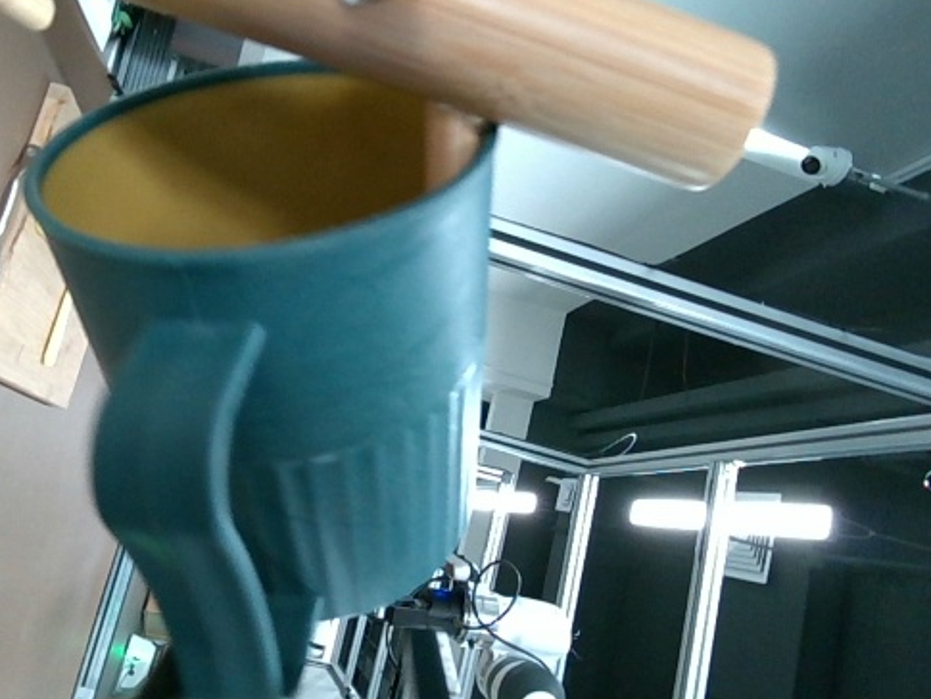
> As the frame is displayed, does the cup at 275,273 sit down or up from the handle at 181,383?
up
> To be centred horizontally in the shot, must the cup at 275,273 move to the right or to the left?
right
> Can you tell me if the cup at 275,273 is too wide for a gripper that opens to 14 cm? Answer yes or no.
no
